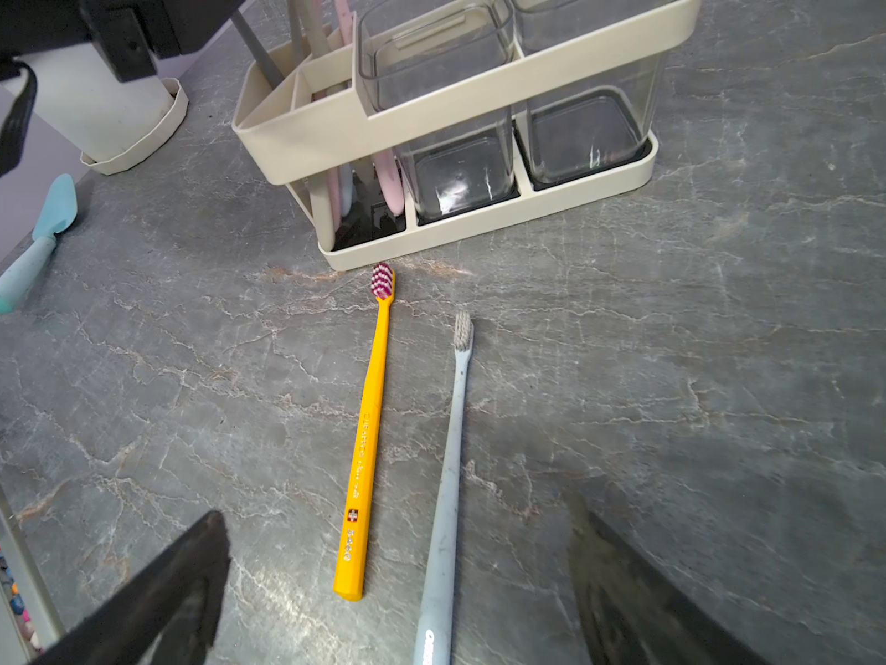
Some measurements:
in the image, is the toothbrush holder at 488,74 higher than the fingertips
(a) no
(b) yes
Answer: b
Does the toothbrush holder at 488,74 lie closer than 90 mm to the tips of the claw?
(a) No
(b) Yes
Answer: a
